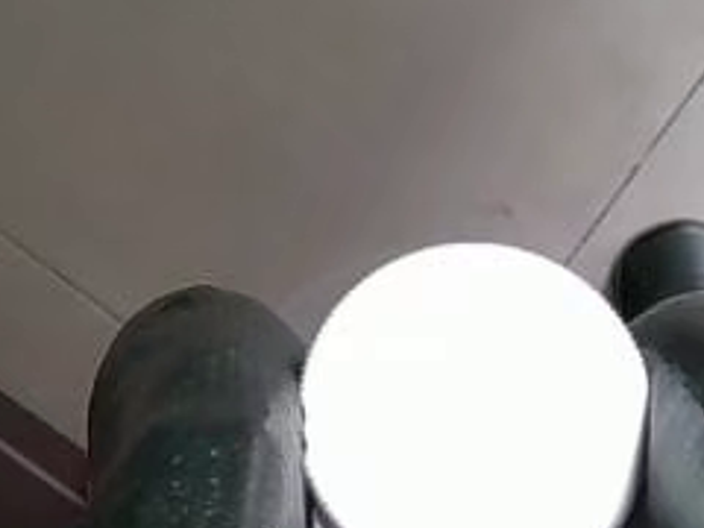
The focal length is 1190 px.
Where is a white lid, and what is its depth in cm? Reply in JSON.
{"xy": [476, 385], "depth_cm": 9.1}
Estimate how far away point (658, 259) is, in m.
0.597
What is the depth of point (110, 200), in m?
0.669
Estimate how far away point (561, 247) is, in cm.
62.7
